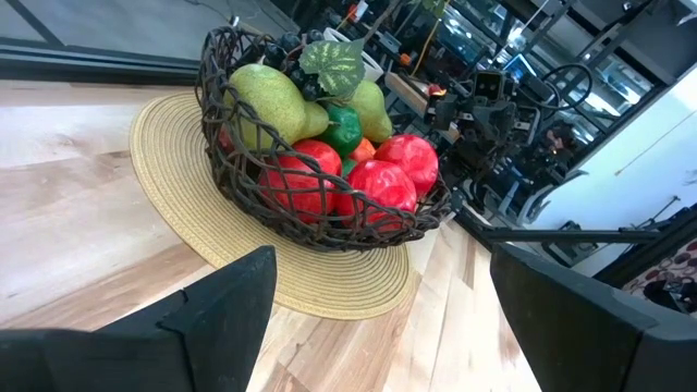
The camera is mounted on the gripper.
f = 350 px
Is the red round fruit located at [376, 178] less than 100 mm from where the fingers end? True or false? false
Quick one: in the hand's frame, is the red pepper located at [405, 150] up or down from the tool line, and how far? 31 mm down
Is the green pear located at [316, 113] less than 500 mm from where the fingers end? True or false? true
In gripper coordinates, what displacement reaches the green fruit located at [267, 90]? 79 mm to the left / 41 mm up / 201 mm forward
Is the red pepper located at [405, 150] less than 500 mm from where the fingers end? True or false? true
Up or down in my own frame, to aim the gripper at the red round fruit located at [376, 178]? down
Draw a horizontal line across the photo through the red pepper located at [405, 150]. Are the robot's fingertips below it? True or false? true
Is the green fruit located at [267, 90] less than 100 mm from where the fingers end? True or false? false
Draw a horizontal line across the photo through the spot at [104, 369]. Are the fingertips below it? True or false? false
